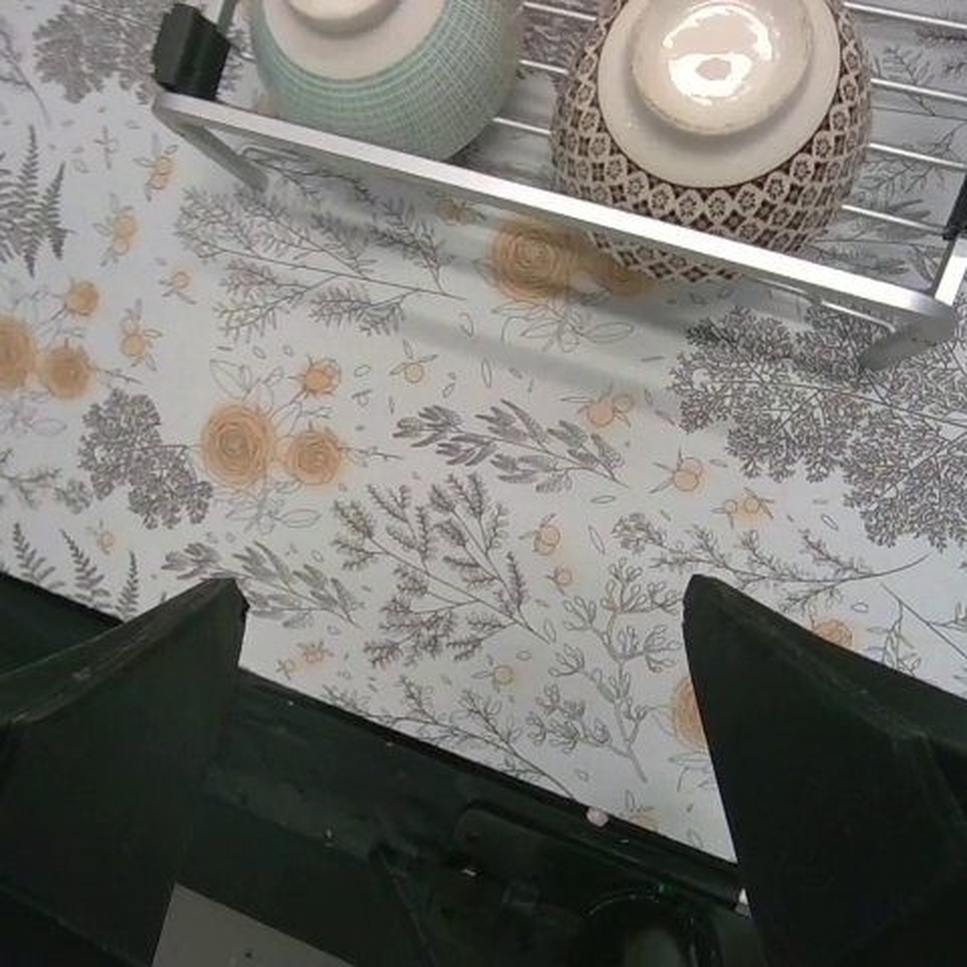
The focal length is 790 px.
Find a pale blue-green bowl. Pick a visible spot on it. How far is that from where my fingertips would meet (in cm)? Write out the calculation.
Where the fingertips would meet: pixel (460, 594), depth ≈ 14.9 cm
Pale blue-green bowl: pixel (424, 105), depth ≈ 29.0 cm
Ahead = object depth − fingertip depth = 29.0 − 14.9 = 14.1 cm
Right of the fingertips ≈ -1.5 cm
Down from the fingertips ≈ -16.1 cm
Total distance = √(ahead² + right² + down²) = √(14.1² + (-1.5)² + (-16.1)²) = 21.5 cm
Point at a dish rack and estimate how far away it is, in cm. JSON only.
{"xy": [192, 49], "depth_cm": 29.9}
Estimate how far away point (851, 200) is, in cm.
33.0
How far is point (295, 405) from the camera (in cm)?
38.7
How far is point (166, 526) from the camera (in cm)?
40.5
